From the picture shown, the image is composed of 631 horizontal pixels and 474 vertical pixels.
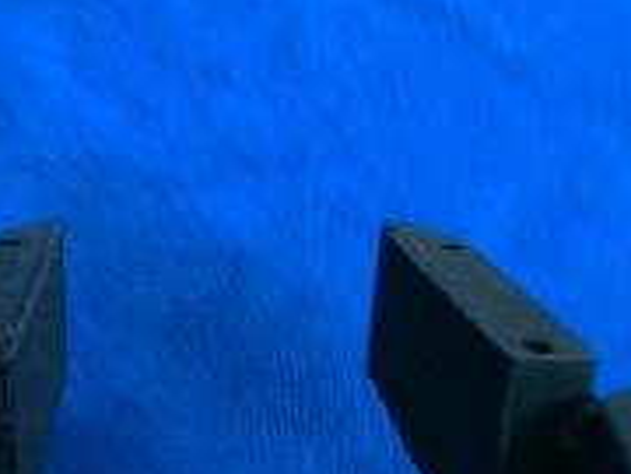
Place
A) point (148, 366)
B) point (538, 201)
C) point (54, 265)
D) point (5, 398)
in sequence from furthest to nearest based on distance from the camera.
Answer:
point (538, 201), point (148, 366), point (54, 265), point (5, 398)

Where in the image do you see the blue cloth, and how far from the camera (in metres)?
(243, 82), 0.180 metres

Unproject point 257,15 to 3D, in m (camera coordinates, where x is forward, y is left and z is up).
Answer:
(0.193, 0.015, 0.056)

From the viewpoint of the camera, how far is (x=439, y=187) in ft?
0.608

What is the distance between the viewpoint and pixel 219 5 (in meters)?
0.190

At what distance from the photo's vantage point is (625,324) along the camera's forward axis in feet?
0.600

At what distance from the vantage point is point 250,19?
0.628 ft

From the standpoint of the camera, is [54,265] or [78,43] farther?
[78,43]

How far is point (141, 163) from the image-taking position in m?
0.161

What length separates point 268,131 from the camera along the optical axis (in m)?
0.176

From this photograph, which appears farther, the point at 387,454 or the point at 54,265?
the point at 387,454

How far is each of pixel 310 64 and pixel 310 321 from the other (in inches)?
2.66

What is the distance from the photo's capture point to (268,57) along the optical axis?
187mm

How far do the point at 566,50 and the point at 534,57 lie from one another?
0.037ft

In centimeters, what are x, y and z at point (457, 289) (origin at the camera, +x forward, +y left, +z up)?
(9.0, -1.5, -0.6)

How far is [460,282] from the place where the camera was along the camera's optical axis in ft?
0.301

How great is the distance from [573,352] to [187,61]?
124 millimetres
